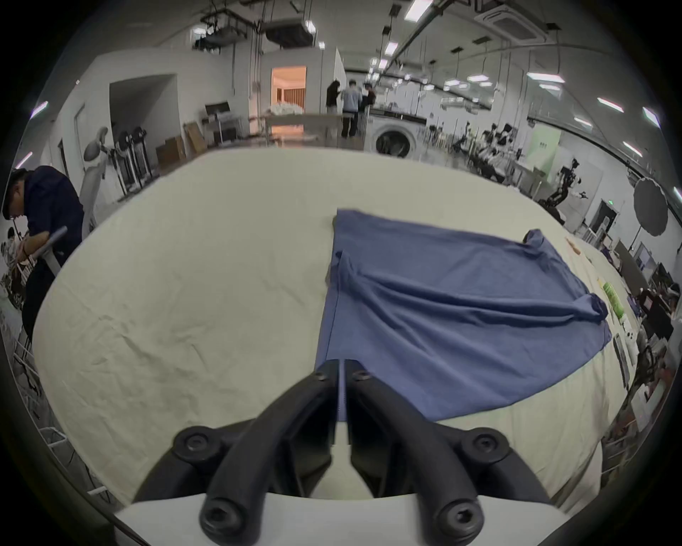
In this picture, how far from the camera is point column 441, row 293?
22.9 centimetres
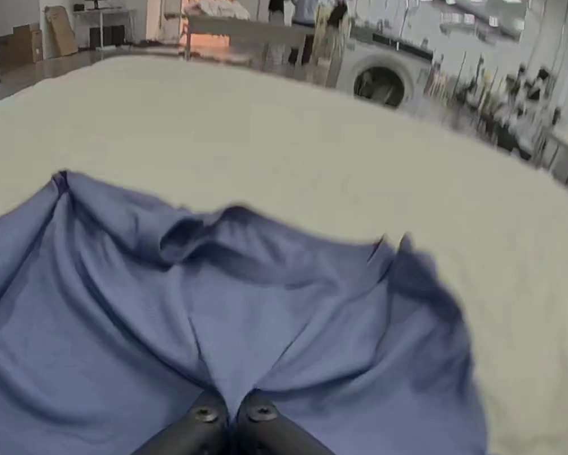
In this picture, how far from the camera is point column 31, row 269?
18.5 centimetres
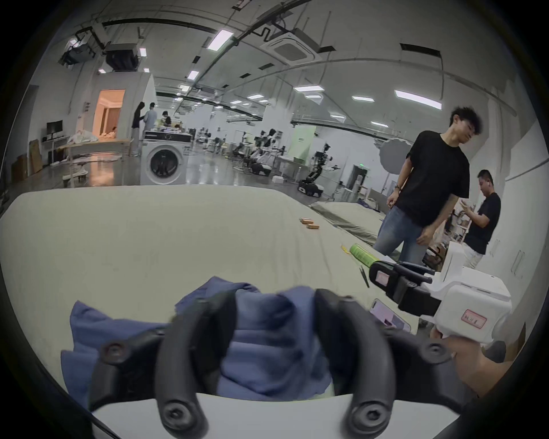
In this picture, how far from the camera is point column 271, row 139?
464.0 centimetres
